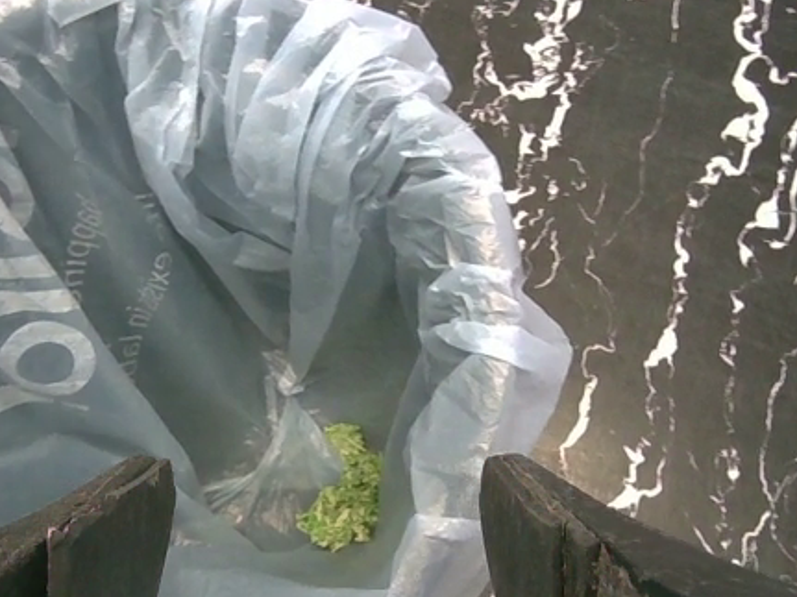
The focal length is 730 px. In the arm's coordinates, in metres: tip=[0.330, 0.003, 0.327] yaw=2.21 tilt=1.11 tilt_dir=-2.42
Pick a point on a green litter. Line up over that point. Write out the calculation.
Green litter: at (343, 516)
Going straight down, the gripper lands at: (397, 512)
Gap right in the image ~ -0.031 m
Gap up in the image ~ -0.003 m
Image right, in the arm's axes = (cos(yaw), sin(yaw)) = (cos(2.21), sin(2.21)) = (-0.597, 0.803)
Image up, in the arm's axes = (-sin(yaw), cos(yaw)) = (-0.803, -0.597)
Move = gap right * image right + gap up * image up = -0.031 * (-0.597, 0.803) + (-0.003) * (-0.803, -0.597) = (0.021, -0.023) m
New position = tip + move = (0.330, 0.003) + (0.021, -0.023) = (0.351, -0.020) m
Distance to move = sqrt(0.021**2 + (-0.023)**2) = 0.031 m
Lined up before the move (within 0.02 m)? 0.031 >= 0.02, so no
